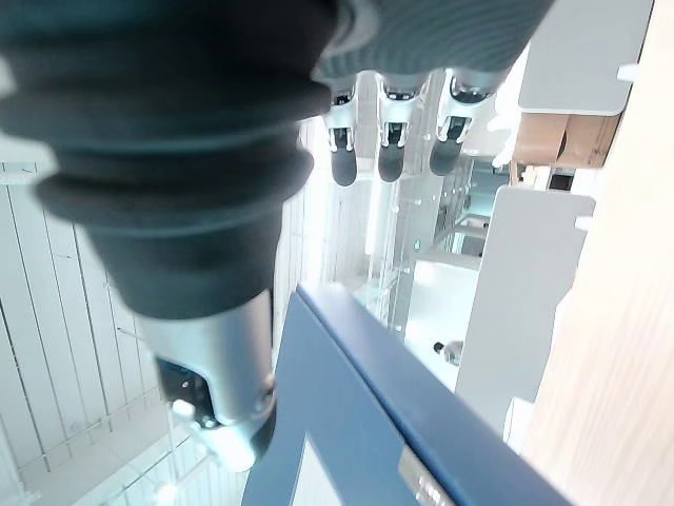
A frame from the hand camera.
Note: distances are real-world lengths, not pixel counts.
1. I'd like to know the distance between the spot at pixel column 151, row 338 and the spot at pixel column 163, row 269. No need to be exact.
I'd say 2 cm.
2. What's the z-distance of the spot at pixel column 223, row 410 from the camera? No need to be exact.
Looks like 8 cm.
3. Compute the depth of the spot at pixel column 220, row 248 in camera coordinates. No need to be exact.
Maybe 6 cm.
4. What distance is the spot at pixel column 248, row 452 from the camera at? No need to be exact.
Its depth is about 9 cm.
